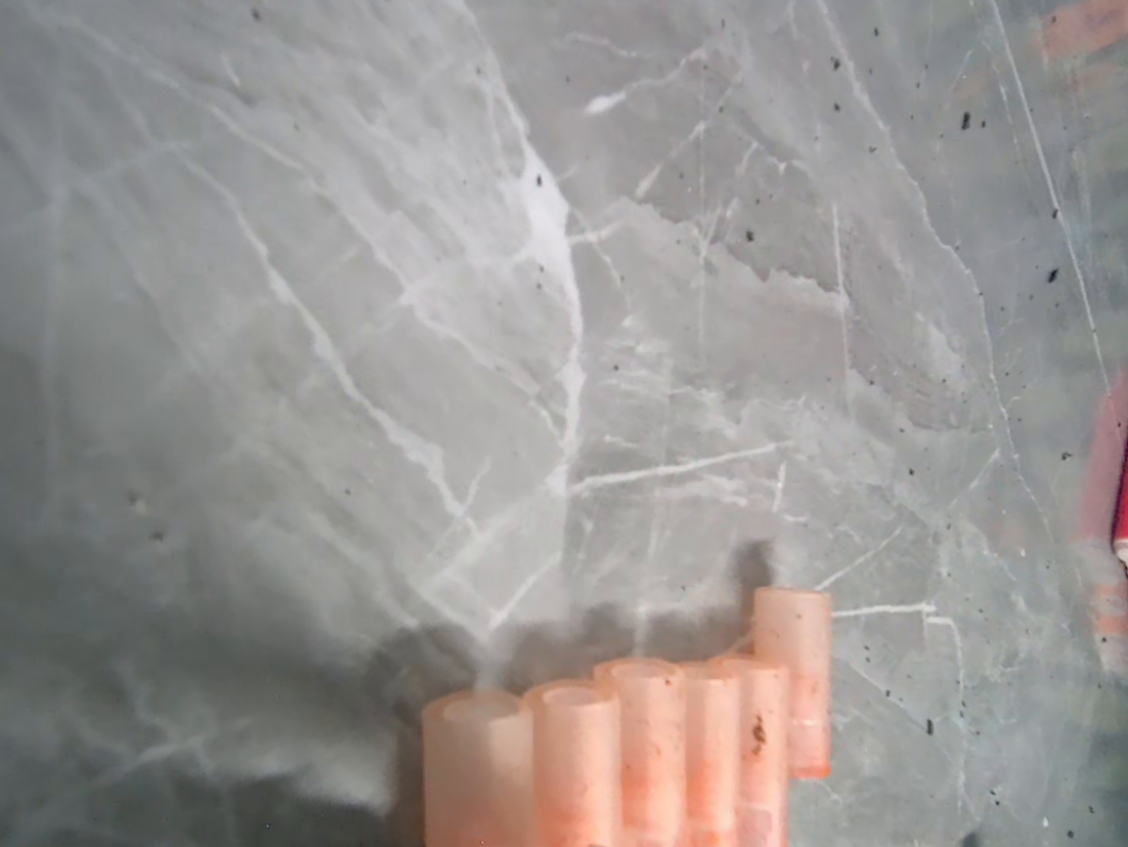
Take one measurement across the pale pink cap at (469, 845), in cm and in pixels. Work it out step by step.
True size ≈ 1.4 cm
Edge pixels: (427, 846), (533, 844)
Size in the image = √((533 - 427)² + (846 - 844)²) = 106 px
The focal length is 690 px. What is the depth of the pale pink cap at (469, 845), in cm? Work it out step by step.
Distance = focal length · true size / size in the image = 690 · 1.4 / 106 = 9.1 cm
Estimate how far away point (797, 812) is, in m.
0.161
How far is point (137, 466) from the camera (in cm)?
7.8
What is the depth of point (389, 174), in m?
0.097
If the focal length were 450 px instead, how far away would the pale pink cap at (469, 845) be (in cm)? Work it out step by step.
Distance = focal length · true size / size in the image = 450 · 1.4 / 106 = 5.9 cm
